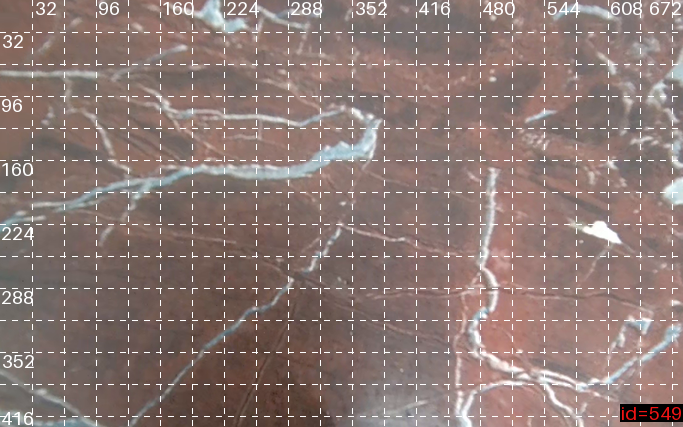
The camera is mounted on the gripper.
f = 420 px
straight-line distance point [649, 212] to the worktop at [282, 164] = 3.8 in
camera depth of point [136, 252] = 3.5 in
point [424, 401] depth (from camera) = 4.0 in
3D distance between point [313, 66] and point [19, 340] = 3.5 in
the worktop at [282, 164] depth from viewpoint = 3.9 in
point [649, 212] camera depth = 4.7 in
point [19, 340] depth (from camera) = 3.3 in
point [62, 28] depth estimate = 3.5 in
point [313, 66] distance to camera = 4.0 in
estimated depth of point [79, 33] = 3.5 in
